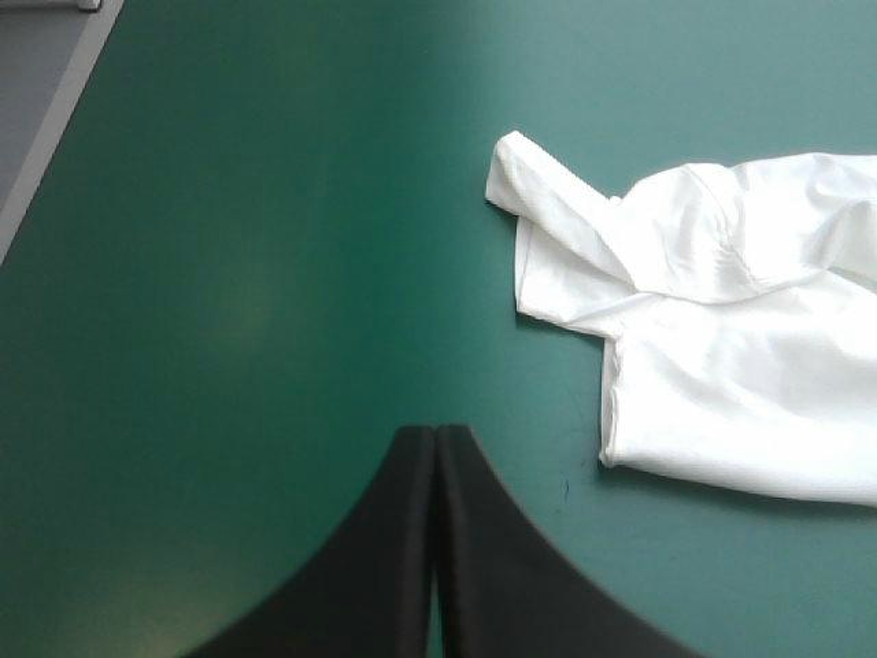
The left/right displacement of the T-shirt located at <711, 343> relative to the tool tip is 153 millimetres to the right.
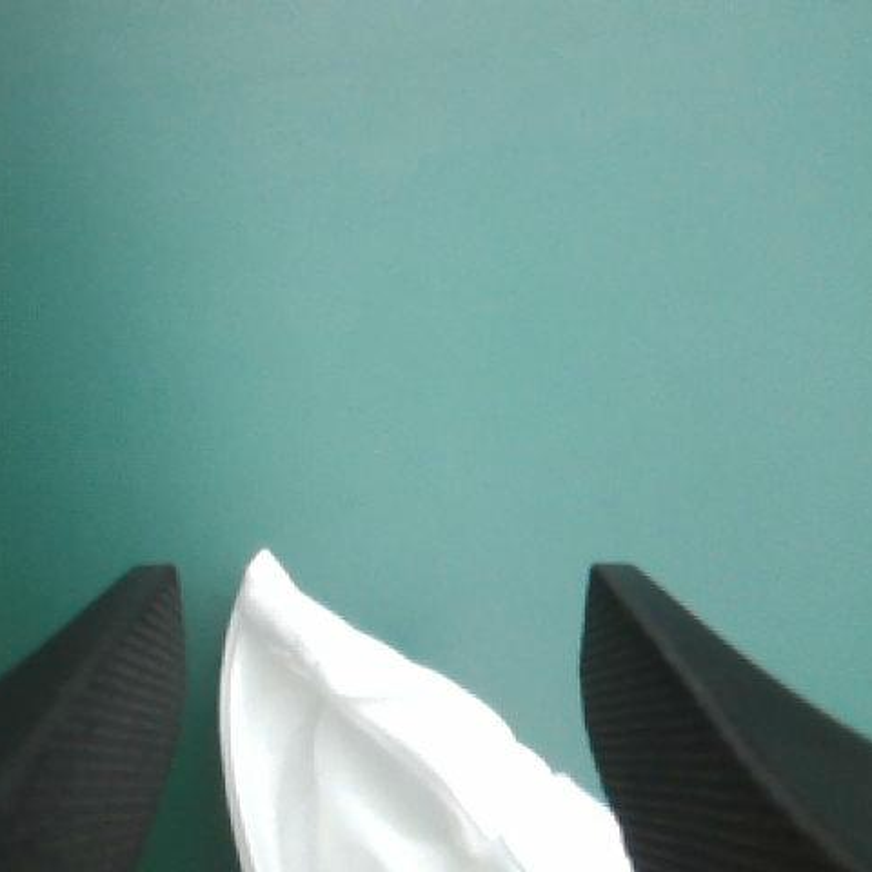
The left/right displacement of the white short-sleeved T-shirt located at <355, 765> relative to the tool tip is 7 millimetres to the left.
